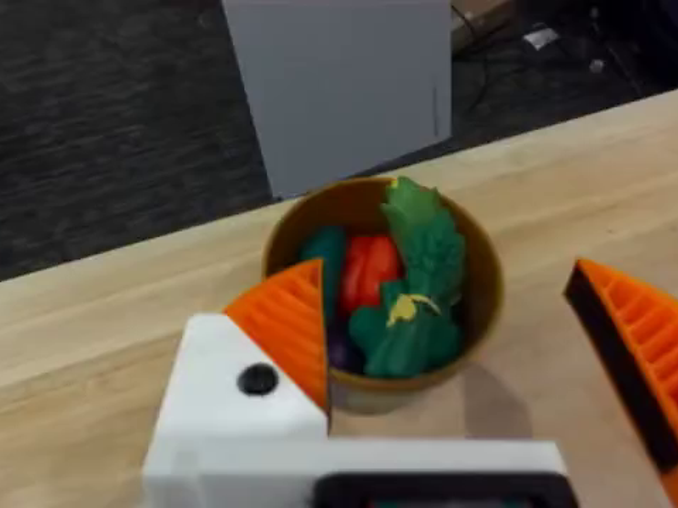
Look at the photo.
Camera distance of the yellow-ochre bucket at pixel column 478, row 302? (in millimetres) 317 millimetres
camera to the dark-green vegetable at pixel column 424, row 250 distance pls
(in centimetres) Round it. 31 centimetres
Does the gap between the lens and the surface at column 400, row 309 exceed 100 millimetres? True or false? true
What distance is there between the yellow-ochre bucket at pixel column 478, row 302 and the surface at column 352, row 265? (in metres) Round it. 0.08 metres
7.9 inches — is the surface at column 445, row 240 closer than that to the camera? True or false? false
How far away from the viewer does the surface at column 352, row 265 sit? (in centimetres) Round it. 34 centimetres
